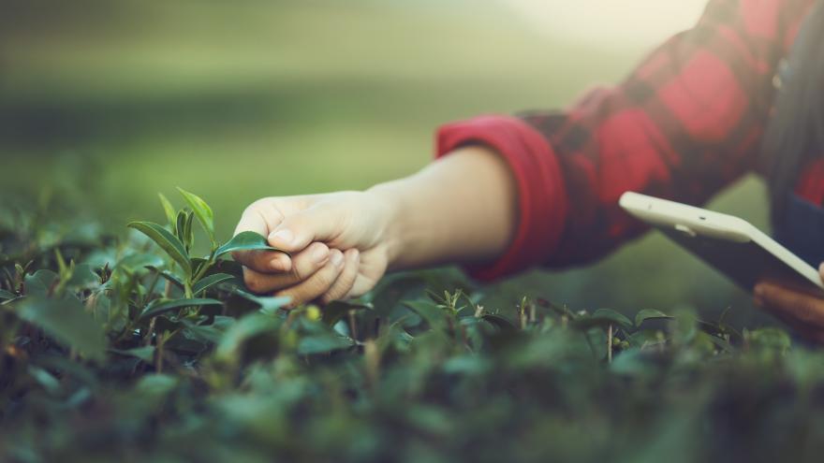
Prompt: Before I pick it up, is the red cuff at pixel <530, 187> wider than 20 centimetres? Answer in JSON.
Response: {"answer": false}

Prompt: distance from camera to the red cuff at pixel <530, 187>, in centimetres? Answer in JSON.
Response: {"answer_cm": 93.5}

